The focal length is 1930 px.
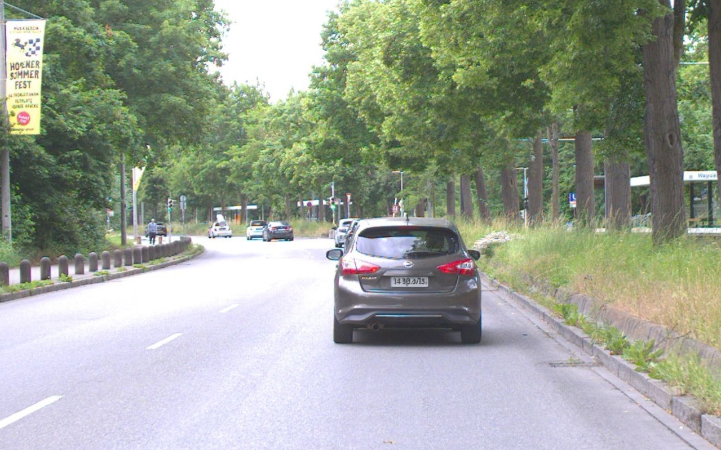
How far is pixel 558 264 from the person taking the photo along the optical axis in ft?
115

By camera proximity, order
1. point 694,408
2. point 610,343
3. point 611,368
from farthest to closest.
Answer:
point 610,343, point 611,368, point 694,408

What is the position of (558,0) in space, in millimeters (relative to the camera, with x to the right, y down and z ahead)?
(2620, -2943, 25437)

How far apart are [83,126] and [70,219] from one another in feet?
24.4

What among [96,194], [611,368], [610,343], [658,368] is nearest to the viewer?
[658,368]

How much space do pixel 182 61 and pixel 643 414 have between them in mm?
64956

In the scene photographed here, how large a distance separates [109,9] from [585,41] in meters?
41.3

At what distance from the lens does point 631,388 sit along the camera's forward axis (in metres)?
17.2

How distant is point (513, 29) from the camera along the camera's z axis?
30.5 metres

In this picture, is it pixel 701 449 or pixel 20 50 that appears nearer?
pixel 701 449

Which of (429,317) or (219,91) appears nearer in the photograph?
(429,317)

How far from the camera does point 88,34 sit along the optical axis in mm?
66077

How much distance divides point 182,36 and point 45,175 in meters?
16.9

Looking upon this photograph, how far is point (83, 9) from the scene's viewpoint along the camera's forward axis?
223 feet

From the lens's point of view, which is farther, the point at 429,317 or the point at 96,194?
the point at 96,194

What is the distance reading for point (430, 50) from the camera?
4766 centimetres

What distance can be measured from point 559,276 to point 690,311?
15.4 metres

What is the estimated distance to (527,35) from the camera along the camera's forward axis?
99.7ft

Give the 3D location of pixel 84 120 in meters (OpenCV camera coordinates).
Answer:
(-9.07, -3.42, 63.92)

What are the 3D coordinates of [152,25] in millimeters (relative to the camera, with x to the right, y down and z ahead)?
(-8488, -8097, 79153)

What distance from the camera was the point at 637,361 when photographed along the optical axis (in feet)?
60.3

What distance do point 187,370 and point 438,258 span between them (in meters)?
4.13

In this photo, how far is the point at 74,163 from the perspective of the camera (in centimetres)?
6380
